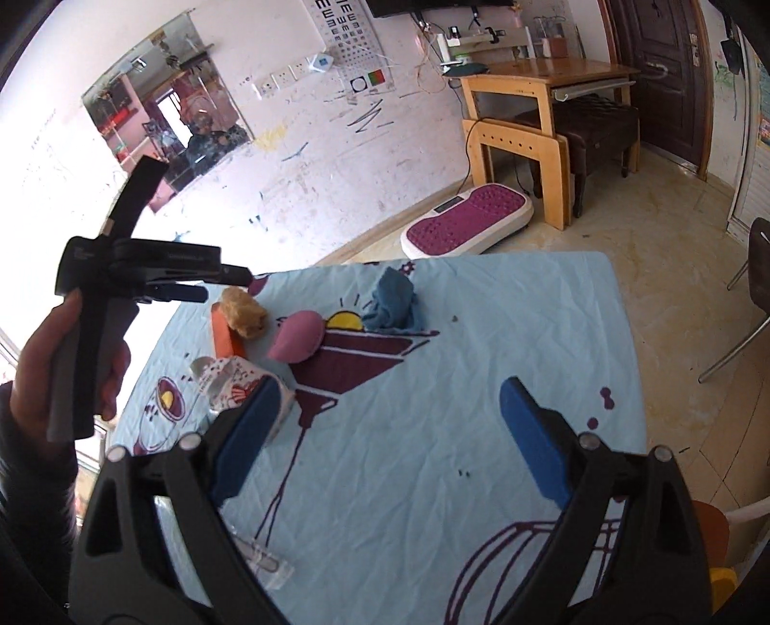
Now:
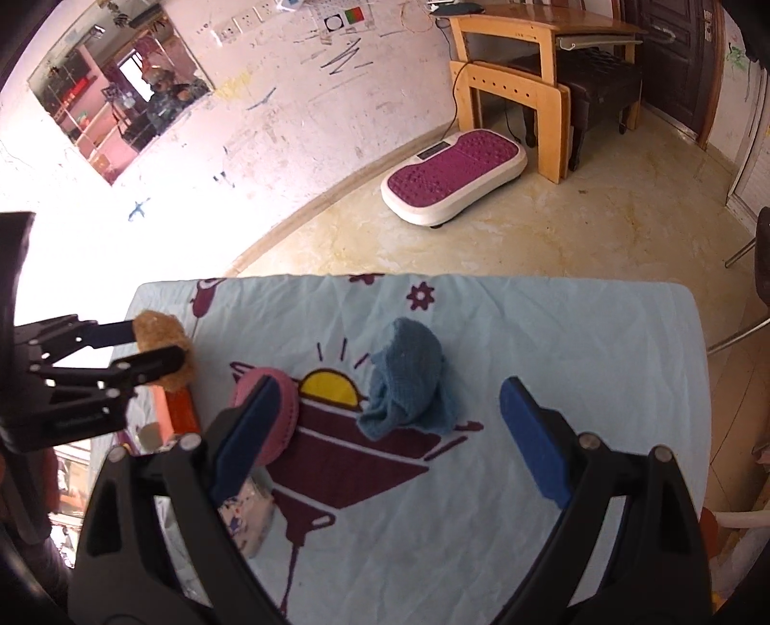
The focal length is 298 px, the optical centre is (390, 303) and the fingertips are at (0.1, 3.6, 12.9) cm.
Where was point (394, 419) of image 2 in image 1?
[381, 318]
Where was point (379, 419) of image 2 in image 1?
[372, 317]
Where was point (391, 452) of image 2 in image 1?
[381, 352]
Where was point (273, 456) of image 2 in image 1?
[301, 358]
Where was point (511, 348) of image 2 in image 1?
[459, 291]
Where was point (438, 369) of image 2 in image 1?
[410, 296]
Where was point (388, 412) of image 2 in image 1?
[378, 313]
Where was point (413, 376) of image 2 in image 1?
[394, 295]
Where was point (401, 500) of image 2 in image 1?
[384, 382]
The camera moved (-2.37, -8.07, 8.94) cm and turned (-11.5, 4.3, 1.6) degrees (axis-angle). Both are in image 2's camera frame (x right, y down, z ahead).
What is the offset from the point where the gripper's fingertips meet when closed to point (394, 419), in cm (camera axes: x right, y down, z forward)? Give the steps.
In image 1: (381, 318)
Lens distortion: small
Corrected for the turn = (381, 318) rotated by (11.5, -4.3, -1.6) degrees = (358, 258)
Parallax in y = 258 - 419 = -161 px
Pixels from centre = 258 - 303 = -45 px
Depth = (focal length · move down - pixels from centre · move ahead) / parallax = (298 · (-8.07) - (-45) · 8.94) / (-161) = (-2404.86 - (-402.3)) / (-161) = -2002.56 / (-161) = 12.4 cm
Right of the camera ≈ 0.2 cm
Down from the camera ≈ 5.1 cm
From the fingertips = (right, down, depth) - fingertips = (0.2, 5.1, 12.4) - (0.1, 3.6, 12.9) = (0.1, 1.5, -0.5) cm
Would the fingertips close on that exact spot? maybe
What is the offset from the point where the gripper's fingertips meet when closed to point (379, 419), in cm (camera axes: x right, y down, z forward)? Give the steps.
In image 1: (372, 317)
Lens distortion: small
Corrected for the turn = (372, 317) rotated by (11.5, -4.3, -1.6) degrees = (349, 258)
Parallax in y = 258 - 419 = -161 px
Pixels from centre = 258 - 303 = -45 px
Depth = (focal length · move down - pixels from centre · move ahead) / parallax = (298 · (-8.07) - (-45) · 8.94) / (-161) = (-2404.86 - (-402.3)) / (-161) = -2002.56 / (-161) = 12.4 cm
Right of the camera ≈ -0.5 cm
Down from the camera ≈ 5.1 cm
From the fingertips = (right, down, depth) - fingertips = (-0.5, 5.1, 12.4) - (0.1, 3.6, 12.9) = (-0.6, 1.5, -0.5) cm
Would the fingertips close on that exact spot? maybe
